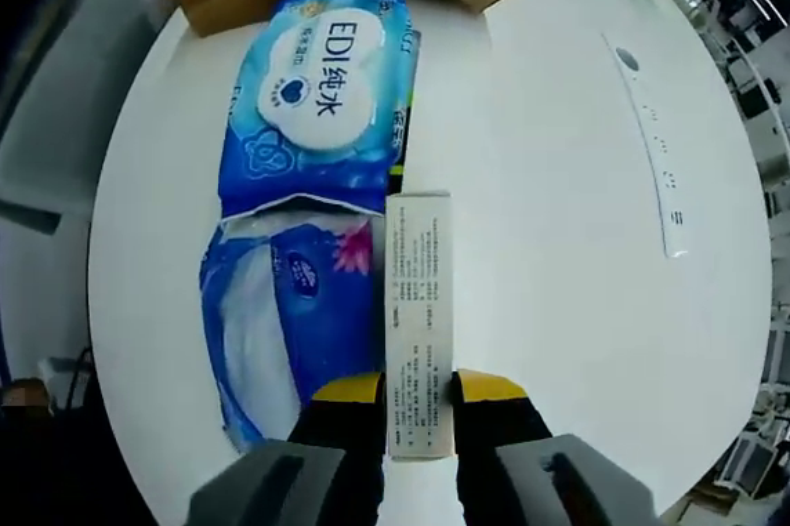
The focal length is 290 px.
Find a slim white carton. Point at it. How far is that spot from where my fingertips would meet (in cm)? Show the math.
Where the fingertips would meet: pixel (443, 363), depth ≈ 12.8 cm
Slim white carton: pixel (420, 319), depth ≈ 11.3 cm
Ahead = object depth - fingertip depth = 11.3 - 12.8 = -1.5 cm
Right of the fingertips ≈ -1.1 cm
Down from the fingertips ≈ -2.6 cm
Straight-line distance = √(ahead² + right² + down²) = √((-1.5)² + (-1.1)² + (-2.6)²) = 3.2 cm
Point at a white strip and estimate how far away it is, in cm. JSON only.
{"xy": [652, 147], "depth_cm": 22.6}
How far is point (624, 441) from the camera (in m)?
0.182
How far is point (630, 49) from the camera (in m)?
0.253
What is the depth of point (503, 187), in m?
0.194
